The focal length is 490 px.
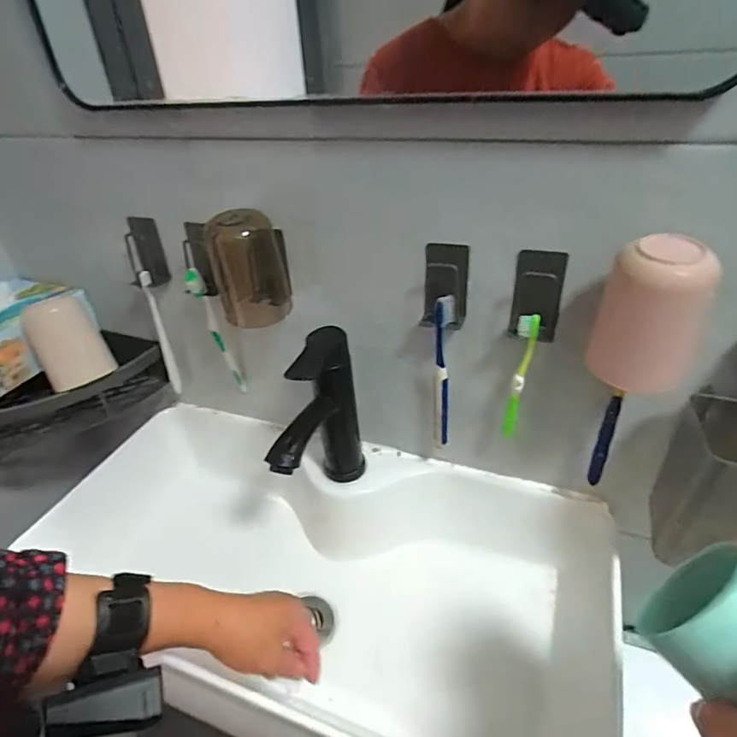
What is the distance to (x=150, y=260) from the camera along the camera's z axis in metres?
0.581

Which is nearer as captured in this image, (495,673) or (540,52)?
(495,673)

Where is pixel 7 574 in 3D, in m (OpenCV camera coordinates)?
(-0.219, 0.125, 0.299)

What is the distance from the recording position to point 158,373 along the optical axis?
0.671 meters

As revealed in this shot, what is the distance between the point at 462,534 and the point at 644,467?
215mm

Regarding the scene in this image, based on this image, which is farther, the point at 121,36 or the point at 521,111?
the point at 121,36

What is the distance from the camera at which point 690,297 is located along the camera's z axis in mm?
328

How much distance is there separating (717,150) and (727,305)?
12.2 cm

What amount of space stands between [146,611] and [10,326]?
394 millimetres

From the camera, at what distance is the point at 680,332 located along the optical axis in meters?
0.343

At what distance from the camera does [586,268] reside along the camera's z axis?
16.04 inches

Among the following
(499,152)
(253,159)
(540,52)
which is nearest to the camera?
(499,152)

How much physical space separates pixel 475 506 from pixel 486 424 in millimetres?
114

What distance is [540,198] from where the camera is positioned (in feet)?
1.321

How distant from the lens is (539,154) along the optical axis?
1.256 ft

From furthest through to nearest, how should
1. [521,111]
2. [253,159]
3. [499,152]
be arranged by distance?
[253,159] > [499,152] > [521,111]

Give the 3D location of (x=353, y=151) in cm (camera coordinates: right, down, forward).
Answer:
(-1.4, -19.7, 44.8)

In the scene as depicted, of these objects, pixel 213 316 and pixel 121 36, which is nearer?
pixel 213 316

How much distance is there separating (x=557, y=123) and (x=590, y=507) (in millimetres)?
390

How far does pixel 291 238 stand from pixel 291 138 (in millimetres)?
117

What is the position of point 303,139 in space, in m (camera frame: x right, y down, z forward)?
(-0.059, -0.205, 0.442)

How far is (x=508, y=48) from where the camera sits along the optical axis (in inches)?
34.10

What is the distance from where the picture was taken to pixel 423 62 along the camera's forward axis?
86.7 cm
